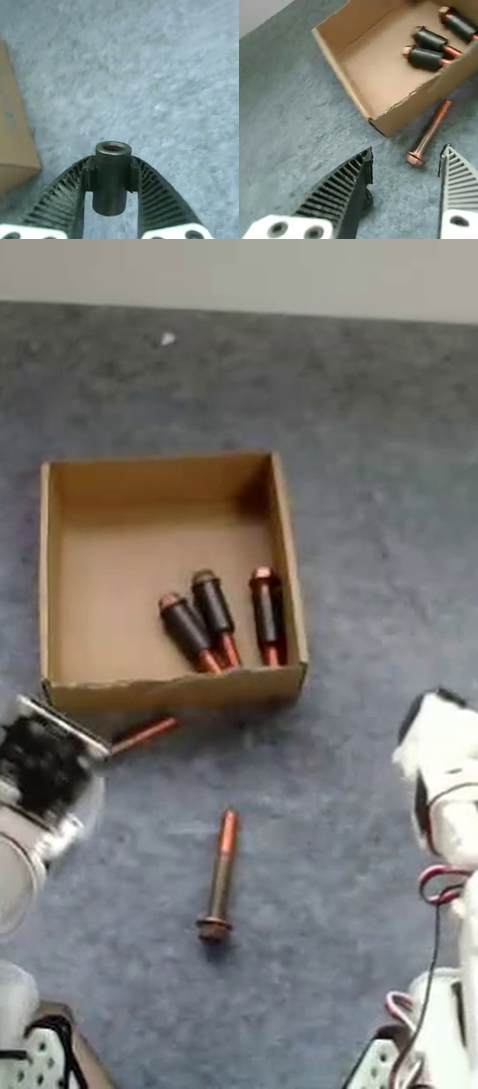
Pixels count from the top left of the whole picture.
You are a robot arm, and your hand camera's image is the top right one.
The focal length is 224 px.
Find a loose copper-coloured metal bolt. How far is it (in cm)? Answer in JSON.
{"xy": [428, 130], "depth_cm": 21.6}
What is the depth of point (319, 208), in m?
0.085
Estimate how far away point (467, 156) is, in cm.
20.3
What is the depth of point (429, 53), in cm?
23.9
